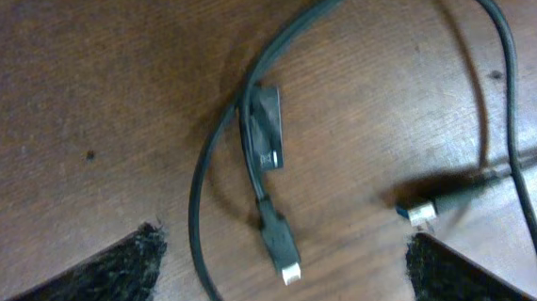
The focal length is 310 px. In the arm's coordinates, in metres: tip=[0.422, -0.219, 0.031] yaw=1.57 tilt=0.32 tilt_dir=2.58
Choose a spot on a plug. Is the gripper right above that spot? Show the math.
Plug: pixel (276, 233)
Where the gripper would land: (274, 202)
Error right in the picture ~ 0.001 m
Error up in the picture ~ -0.014 m
Picture right, in the arm's axes = (cos(yaw), sin(yaw)) = (cos(1.57), sin(1.57)) = (0.001, 1.000)
Picture up, in the arm's axes = (-sin(yaw), cos(yaw)) = (-1.000, 0.001)
Move = error right * picture right + error up * picture up = 0.001 * (0.001, 1.000) + (-0.014) * (-1.000, 0.001) = (0.014, 0.001) m
Target = tip + move = (0.422, -0.219) + (0.014, 0.001) = (0.436, -0.218) m
Length of the move = sqrt(0.014**2 + 0.001**2) = 0.014 m
Lined up (within 0.02 m)? 0.014 < 0.02, so yes
